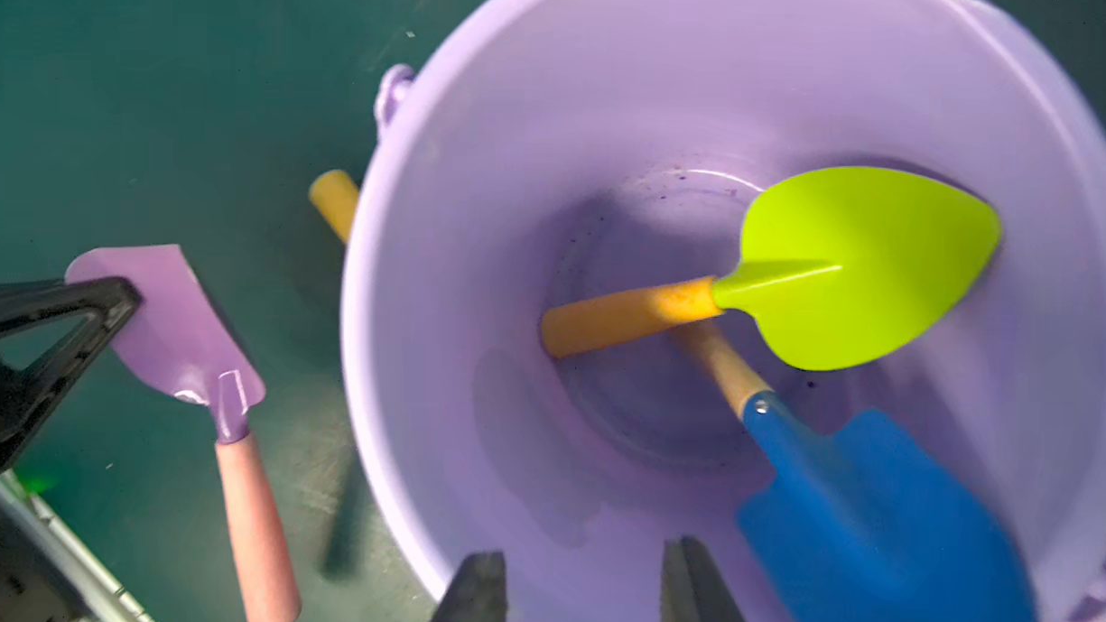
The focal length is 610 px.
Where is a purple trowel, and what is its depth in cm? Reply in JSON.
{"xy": [177, 348], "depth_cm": 27.2}
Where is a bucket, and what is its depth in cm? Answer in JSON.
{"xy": [719, 51], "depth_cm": 22.8}
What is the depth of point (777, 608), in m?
0.177
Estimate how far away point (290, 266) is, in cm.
38.6
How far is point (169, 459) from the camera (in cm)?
38.5
